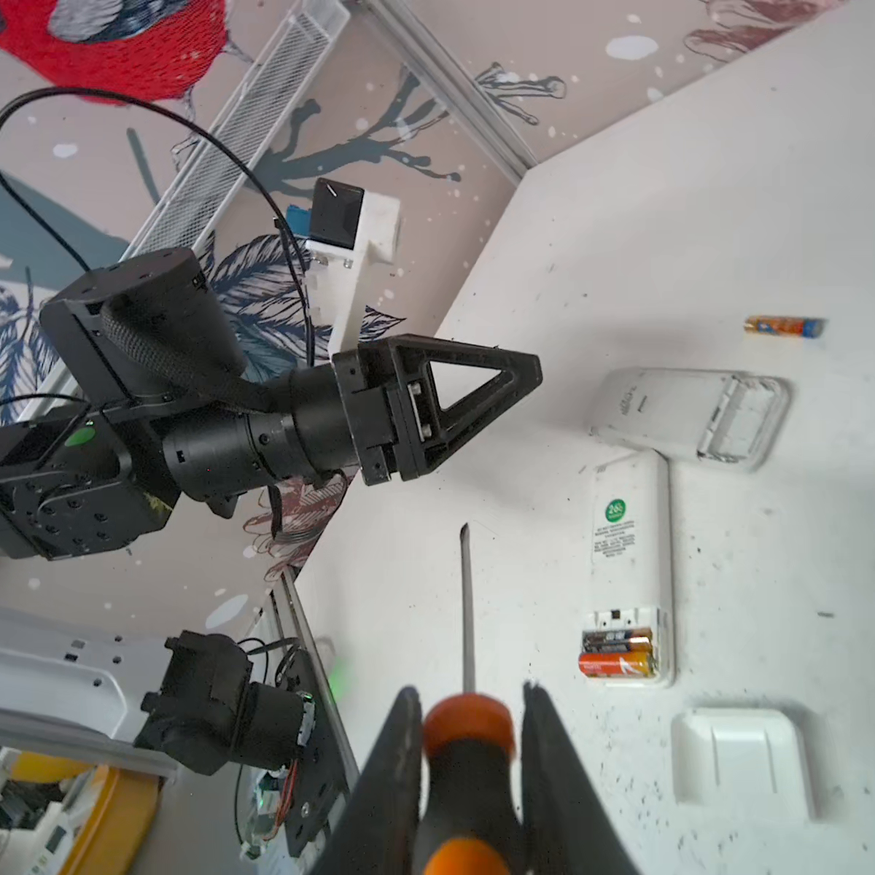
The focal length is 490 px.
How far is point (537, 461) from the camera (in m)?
0.42
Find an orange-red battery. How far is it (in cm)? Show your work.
Pixel: (595, 663)
Edge pixels: (578, 664), (654, 664)
Size in the image = 654 - 578 = 76 px
Actual size ≈ 4.2 cm
Depth = focal length × actual size / size in the image = 490 × 4.2 / 76 = 27.1 cm
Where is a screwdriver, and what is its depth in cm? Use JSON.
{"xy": [469, 840], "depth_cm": 6.5}
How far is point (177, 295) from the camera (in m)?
0.23
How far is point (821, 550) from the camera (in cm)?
22.6
